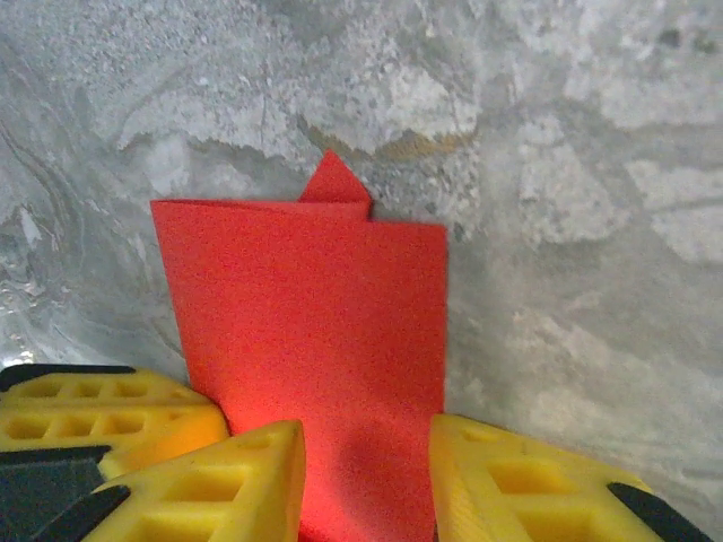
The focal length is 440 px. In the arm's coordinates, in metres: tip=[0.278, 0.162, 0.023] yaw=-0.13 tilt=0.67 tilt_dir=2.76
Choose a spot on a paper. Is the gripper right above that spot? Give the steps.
Paper: at (316, 305)
Spot straight below the gripper: (388, 421)
Gap right in the image: about -0.017 m
Gap up in the image: about 0.025 m
Image right, in the arm's axes = (cos(yaw), sin(yaw)) = (cos(-0.13), sin(-0.13)) = (0.992, -0.130)
Image up, in the arm's axes = (-sin(yaw), cos(yaw)) = (0.130, 0.992)
Move = gap right * image right + gap up * image up = -0.017 * (0.992, -0.130) + 0.025 * (0.130, 0.992) = (-0.014, 0.027) m
New position = tip + move = (0.278, 0.162) + (-0.014, 0.027) = (0.264, 0.189) m
Distance to move = sqrt((-0.014)^2 + 0.027^2) = 0.030 m
Lined up (within 0.02 m)? 0.030 >= 0.02, so no
